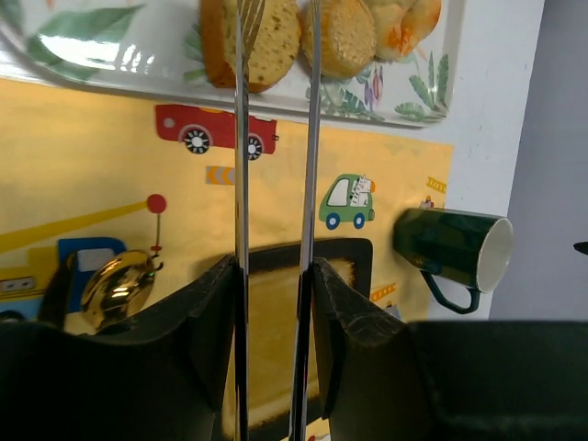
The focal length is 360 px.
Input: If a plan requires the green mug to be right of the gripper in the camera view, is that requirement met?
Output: Yes.
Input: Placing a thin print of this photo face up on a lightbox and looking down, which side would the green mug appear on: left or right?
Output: Right.
